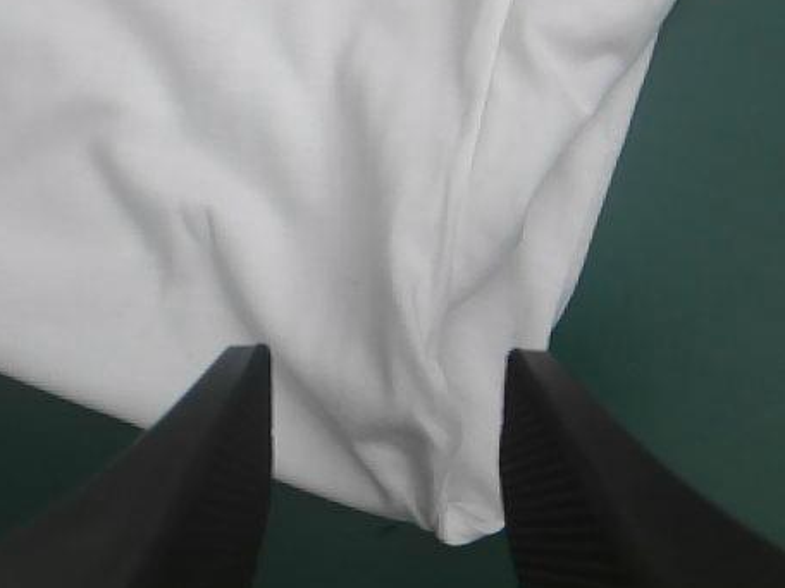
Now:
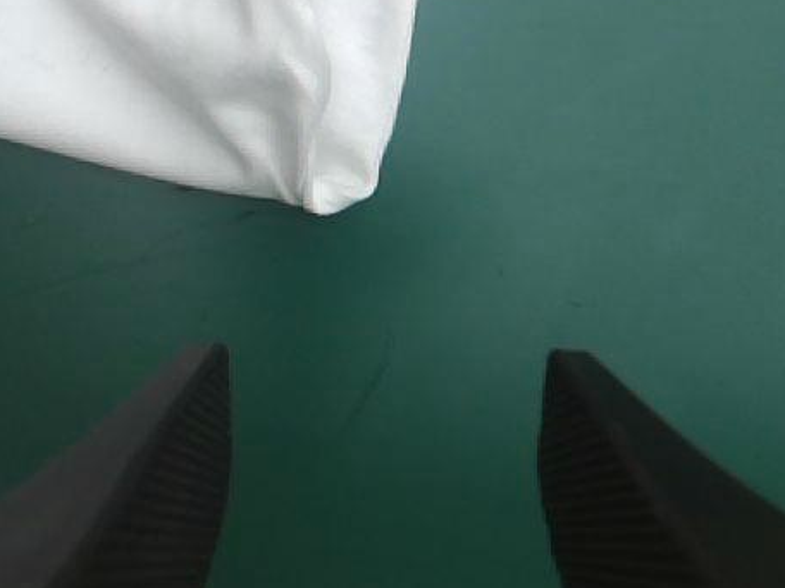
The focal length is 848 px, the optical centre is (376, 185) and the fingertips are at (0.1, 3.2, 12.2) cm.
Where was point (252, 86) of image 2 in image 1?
[390, 434]
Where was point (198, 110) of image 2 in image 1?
[347, 444]
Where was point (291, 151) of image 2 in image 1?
[425, 487]
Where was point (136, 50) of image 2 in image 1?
[300, 386]
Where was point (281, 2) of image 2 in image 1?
[415, 371]
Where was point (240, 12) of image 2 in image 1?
[382, 371]
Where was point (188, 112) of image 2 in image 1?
[340, 443]
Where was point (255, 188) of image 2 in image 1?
[394, 513]
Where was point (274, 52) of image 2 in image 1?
[409, 411]
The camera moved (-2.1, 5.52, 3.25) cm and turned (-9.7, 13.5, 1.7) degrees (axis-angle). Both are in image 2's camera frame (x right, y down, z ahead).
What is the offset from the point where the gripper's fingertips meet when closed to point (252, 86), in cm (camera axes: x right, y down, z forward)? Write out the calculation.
Match in image 1: (390, 434)
Lens distortion: small
With the camera's turn undone = (390, 434) rotated by (9.7, -13.5, -1.7) degrees = (195, 290)
Parallax in y = 290 - 86 = 204 px
Pixels from centre = 290 - 185 = 105 px
Depth = (focal length * move down - pixels from centre * move ahead) / parallax = (848 * 5.52 - 105 * 3.25) / 204 = (4680.96 - 341.25) / 204 = 4339.71 / 204 = 21.3 cm
Right of the camera = (x - centre x) * depth / focal length = (252 - 376) * 21.3 / 848 = -3.1 cm
Down from the camera = (y - centre y) * depth / focal length = (86 - 185) * 21.3 / 848 = -2.5 cm
From the fingertips = (right, down, depth) - fingertips = (-3.1, -2.5, 21.3) - (0.1, 3.2, 12.2) = (-3.2, -5.7, 9.1) cm
Between the fingers? no
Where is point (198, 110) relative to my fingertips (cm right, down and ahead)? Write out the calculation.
Match in image 1: (347, 444)
Lens distortion: small
With the camera's turn undone = (347, 444) rotated by (9.7, -13.5, -1.7) degrees = (152, 303)
Parallax in y = 303 - 110 = 193 px
Pixels from centre = 303 - 185 = 118 px
Depth = (focal length * move down - pixels from centre * move ahead) / parallax = (848 * 5.52 - 118 * 3.25) / 193 = (4680.96 - 383.5) / 193 = 4297.46 / 193 = 22.3 cm
Right of the camera = (x - centre x) * depth / focal length = (198 - 376) * 22.3 / 848 = -4.7 cm
Down from the camera = (y - centre y) * depth / focal length = (110 - 185) * 22.3 / 848 = -2.0 cm
From the fingertips = (right, down, depth) - fingertips = (-4.7, -2.0, 22.3) - (0.1, 3.2, 12.2) = (-4.8, -5.2, 10.1) cm
Between the fingers? no
